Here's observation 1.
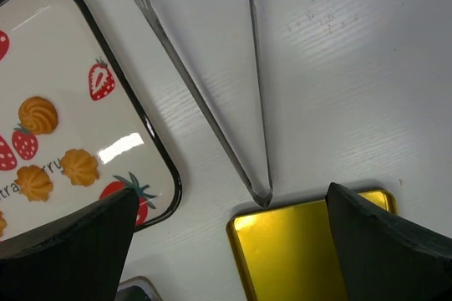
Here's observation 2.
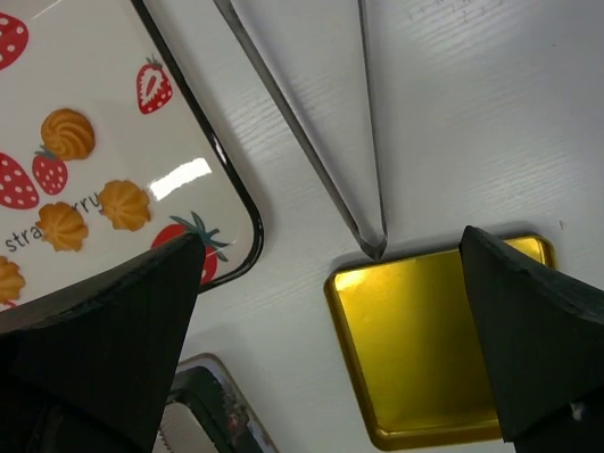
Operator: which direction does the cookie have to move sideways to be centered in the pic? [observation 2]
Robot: Right
